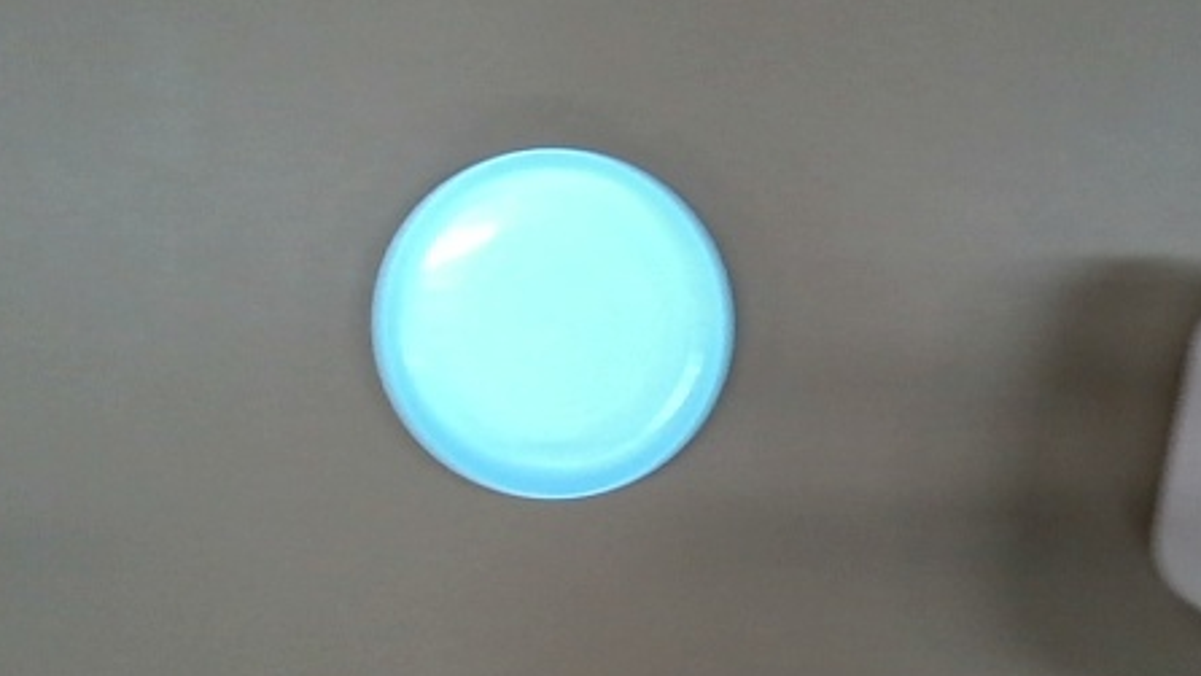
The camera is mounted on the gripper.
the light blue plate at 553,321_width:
0.192 m
